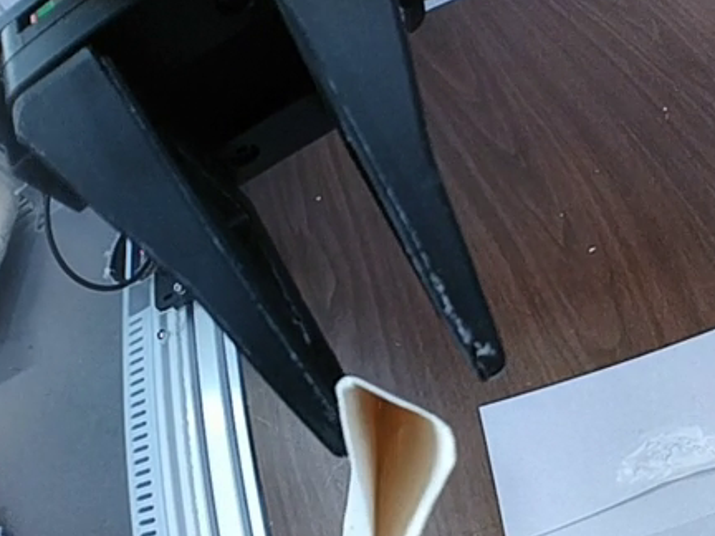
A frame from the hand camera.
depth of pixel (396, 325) 41.3 cm
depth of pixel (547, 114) 45.4 cm
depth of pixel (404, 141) 8.0 cm
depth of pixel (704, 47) 42.2 cm
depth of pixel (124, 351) 50.9 cm
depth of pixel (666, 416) 30.2 cm
